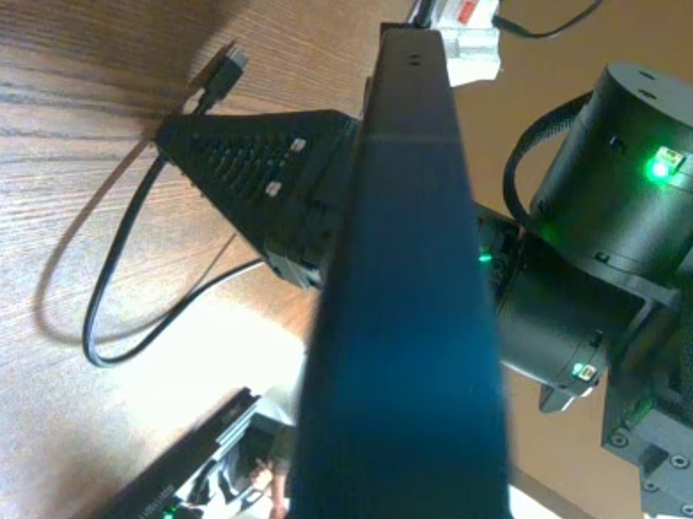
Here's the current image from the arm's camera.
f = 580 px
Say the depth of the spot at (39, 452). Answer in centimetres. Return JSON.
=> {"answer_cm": 32.4}
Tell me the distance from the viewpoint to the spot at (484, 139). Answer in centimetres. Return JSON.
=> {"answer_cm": 87.1}
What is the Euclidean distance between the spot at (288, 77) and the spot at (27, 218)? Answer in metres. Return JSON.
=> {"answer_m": 0.171}
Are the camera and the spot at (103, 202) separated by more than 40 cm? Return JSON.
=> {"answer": false}
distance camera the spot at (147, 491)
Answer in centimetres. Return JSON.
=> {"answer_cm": 50.3}
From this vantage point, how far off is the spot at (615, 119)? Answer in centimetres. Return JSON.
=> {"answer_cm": 16.6}
